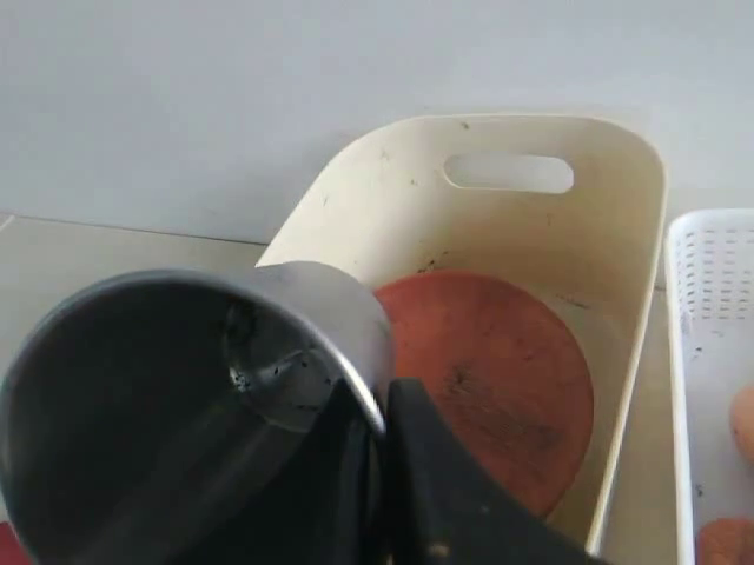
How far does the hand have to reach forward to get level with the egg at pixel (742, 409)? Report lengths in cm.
13.8

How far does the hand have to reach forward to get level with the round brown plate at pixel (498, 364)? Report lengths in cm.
15.5

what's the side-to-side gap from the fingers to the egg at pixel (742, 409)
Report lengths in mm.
right by 178

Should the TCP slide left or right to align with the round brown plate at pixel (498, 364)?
right

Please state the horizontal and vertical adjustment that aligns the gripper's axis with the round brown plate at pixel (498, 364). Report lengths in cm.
right by 6.3 / down by 7.8

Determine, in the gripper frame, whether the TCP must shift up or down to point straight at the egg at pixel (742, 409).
down

